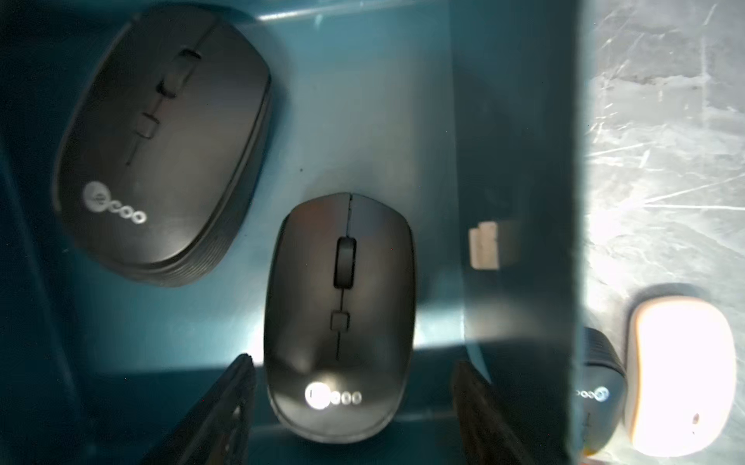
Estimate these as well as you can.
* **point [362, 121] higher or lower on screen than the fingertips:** Higher.
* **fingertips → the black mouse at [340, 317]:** 0.024 meters.
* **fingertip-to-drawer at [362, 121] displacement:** Left 0.002 meters / up 0.076 meters / forward 0.053 meters.
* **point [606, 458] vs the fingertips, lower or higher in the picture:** Lower.
